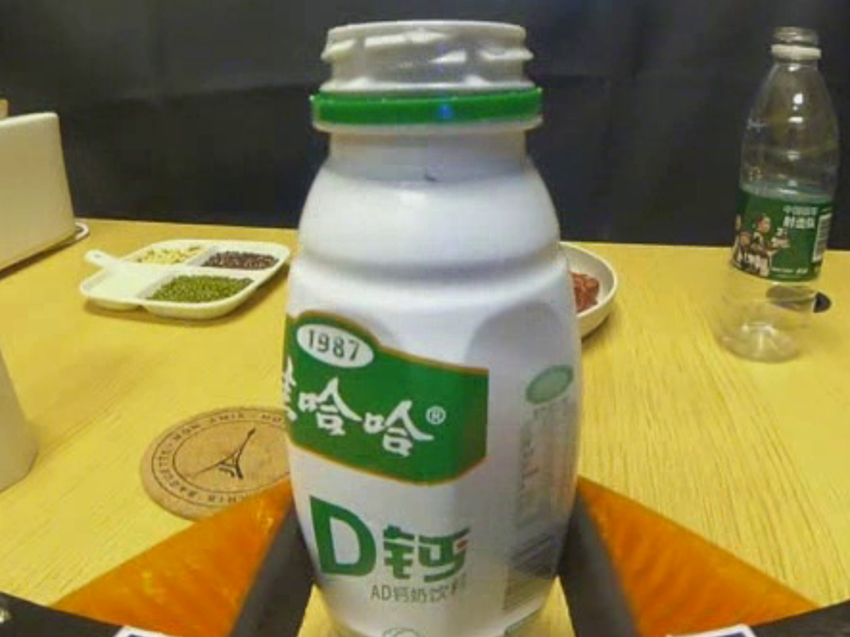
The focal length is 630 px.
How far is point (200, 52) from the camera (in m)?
0.845
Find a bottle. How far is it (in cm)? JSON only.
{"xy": [432, 338], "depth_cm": 9.1}
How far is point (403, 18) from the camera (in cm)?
79.9
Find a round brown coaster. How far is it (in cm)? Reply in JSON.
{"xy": [219, 459], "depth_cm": 28.4}
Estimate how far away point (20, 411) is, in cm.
26.7
